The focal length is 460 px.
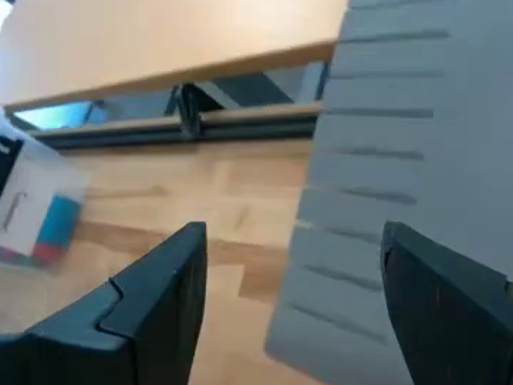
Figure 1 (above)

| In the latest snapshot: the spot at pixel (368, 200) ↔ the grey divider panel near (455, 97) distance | 96mm |
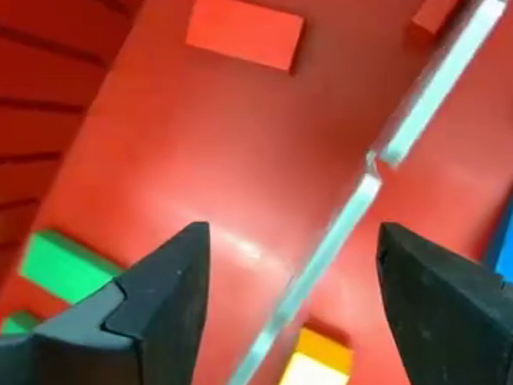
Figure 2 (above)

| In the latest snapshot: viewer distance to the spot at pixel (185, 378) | 83mm |
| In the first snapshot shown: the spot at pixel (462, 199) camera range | 303mm |
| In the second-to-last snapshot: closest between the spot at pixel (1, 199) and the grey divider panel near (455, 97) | the grey divider panel near (455, 97) |
